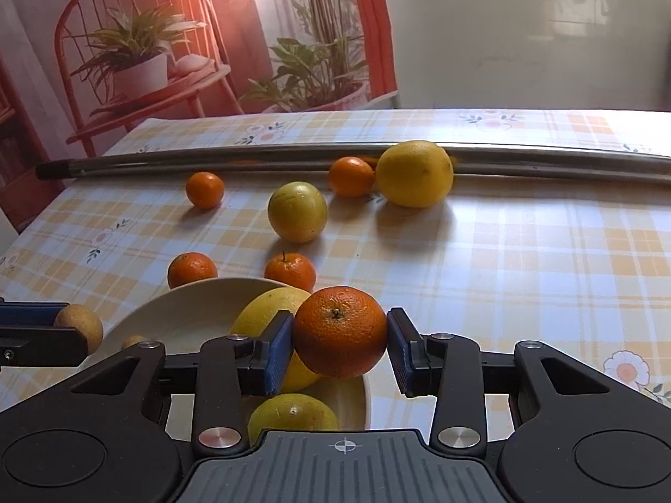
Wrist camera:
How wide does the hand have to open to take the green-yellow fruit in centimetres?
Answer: 4.6
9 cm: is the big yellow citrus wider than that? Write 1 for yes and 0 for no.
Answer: 0
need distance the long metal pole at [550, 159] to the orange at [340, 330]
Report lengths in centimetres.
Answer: 27.0
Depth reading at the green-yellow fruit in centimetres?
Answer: 30.0
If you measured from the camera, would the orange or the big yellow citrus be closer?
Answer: orange
